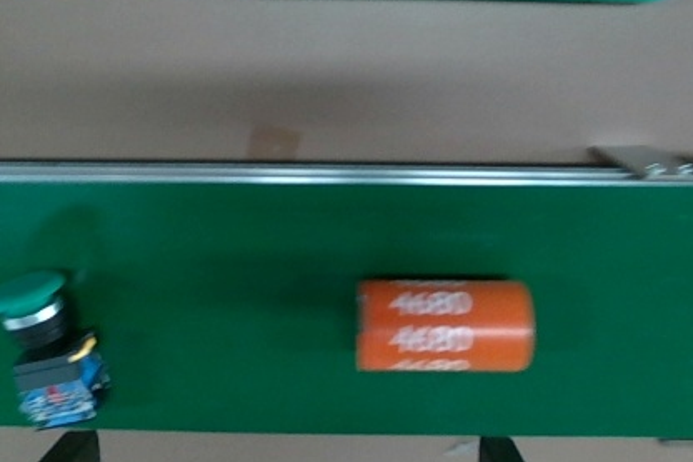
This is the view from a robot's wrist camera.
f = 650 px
Input: What should the robot do to move the orange cylinder near (453, 324) to where the green button near (27, 294) is? Give the distances along the camera's left/right, up/down and forward/back. [centimeters] A rough figure will do.
Output: left: 21 cm, then up: 1 cm, then forward: 3 cm
Input: Is the width of the orange cylinder smaller than 2 cm? Reply YES or NO.
Output: NO
